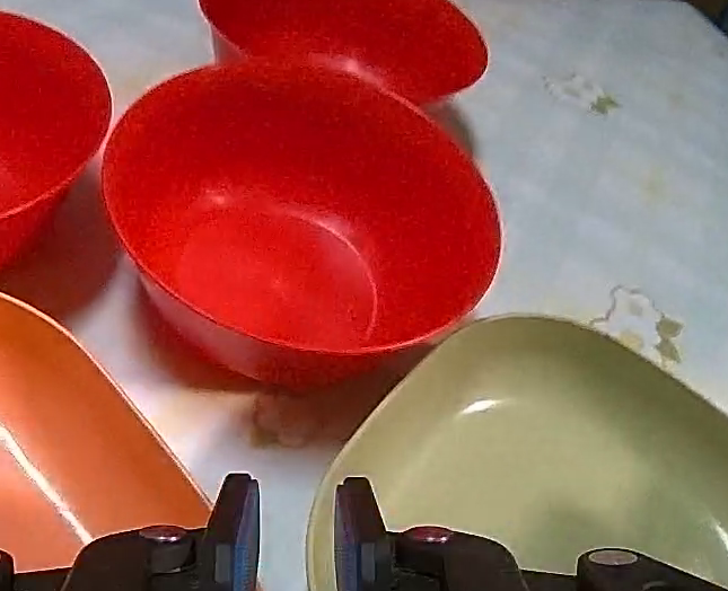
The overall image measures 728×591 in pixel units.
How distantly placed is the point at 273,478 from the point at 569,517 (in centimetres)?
8.7

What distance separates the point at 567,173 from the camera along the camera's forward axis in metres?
0.382

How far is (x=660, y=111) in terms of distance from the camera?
0.459 m

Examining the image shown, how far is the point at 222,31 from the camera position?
1.070 ft

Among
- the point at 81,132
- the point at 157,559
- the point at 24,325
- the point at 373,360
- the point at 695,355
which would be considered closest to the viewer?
the point at 157,559

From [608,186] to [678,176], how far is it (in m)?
0.056

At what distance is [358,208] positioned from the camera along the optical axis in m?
0.291

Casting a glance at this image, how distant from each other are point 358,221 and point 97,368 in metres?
0.123

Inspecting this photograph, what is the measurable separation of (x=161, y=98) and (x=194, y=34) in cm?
14.7

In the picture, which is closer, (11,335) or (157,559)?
(157,559)

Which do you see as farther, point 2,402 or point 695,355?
point 695,355

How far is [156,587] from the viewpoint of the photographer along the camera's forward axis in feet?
0.314

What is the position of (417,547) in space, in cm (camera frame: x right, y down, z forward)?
(0.7, 3.4, 10.9)

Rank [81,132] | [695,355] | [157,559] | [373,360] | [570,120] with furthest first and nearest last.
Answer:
[570,120] → [695,355] → [81,132] → [373,360] → [157,559]

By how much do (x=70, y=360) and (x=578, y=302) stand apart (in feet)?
0.655

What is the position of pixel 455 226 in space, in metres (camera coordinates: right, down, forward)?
(0.029, -0.022, 0.268)

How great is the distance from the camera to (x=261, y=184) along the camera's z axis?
0.944 ft

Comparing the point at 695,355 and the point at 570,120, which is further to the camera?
the point at 570,120

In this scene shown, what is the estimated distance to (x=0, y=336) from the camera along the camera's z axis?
0.648 feet

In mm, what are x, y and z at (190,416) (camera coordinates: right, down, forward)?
(-50, 35, 241)

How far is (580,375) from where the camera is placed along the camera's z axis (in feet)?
0.848

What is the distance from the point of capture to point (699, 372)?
1.031ft

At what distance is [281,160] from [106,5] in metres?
0.169
